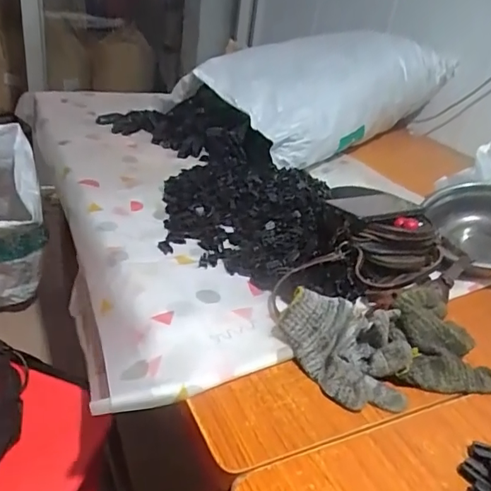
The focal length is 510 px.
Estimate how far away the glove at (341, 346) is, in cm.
55.5
